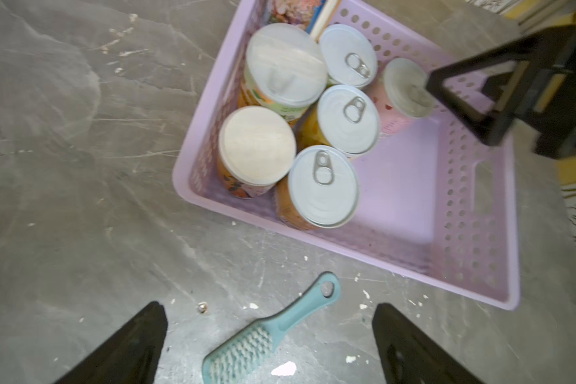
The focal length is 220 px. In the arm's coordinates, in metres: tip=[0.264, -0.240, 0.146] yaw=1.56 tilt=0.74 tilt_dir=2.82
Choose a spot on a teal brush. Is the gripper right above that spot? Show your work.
Teal brush: pixel (257, 343)
Where the gripper would land: (229, 273)
Offset right in the image: about 0.027 m
Offset up in the image: about -0.061 m
Image right, in the arm's axes = (cos(yaw), sin(yaw)) = (cos(1.56), sin(1.56)) = (0.011, 1.000)
Image up, in the arm's axes = (-sin(yaw), cos(yaw)) = (-1.000, 0.011)
Move = offset right * image right + offset up * image up = 0.027 * (0.011, 1.000) + (-0.061) * (-1.000, 0.011) = (0.061, 0.026) m
Target = tip + move = (0.264, -0.240) + (0.061, 0.026) = (0.325, -0.214) m
Length of the move = sqrt(0.061^2 + 0.026^2) = 0.066 m
Lined up (within 0.02 m)? 0.066 >= 0.02, so no
